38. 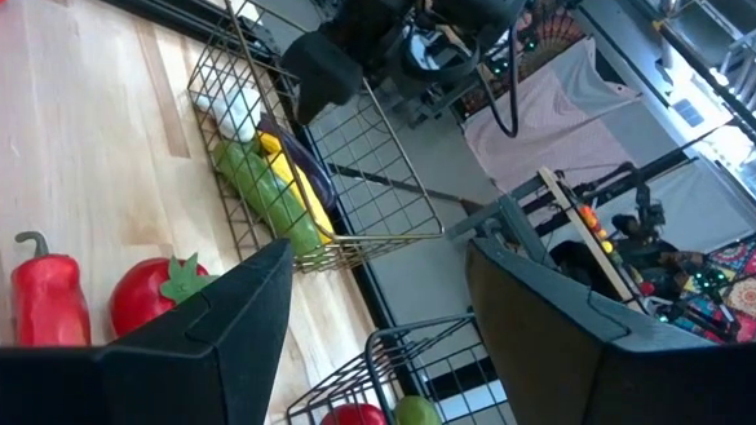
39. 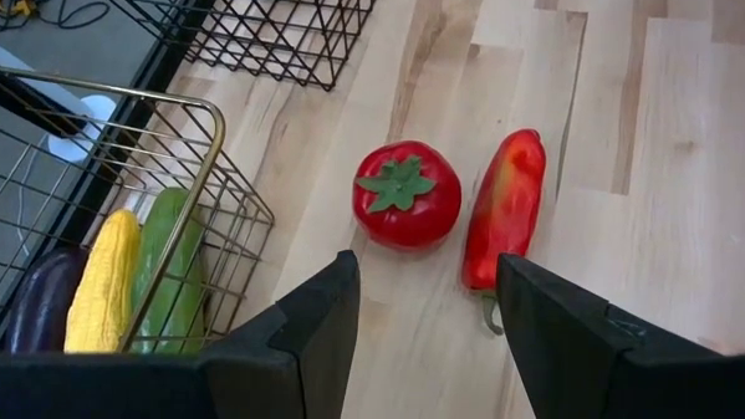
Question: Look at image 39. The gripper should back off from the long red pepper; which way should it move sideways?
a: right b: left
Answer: b

